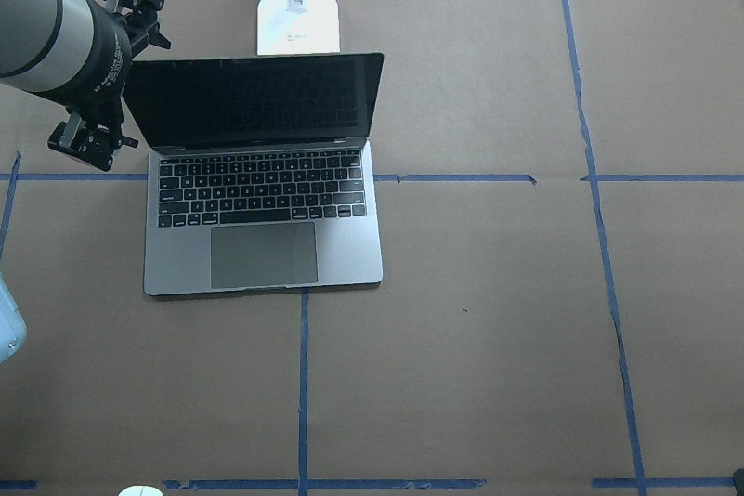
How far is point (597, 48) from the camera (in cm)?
97.8
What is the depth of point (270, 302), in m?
0.831
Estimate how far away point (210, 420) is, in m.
0.783
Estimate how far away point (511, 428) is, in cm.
78.4
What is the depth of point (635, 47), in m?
0.980
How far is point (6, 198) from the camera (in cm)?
88.5
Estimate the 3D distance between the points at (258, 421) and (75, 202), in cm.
38.8
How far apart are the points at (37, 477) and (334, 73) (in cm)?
65.0
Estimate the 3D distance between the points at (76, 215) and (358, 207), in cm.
37.9
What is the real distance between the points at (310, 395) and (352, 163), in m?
0.319
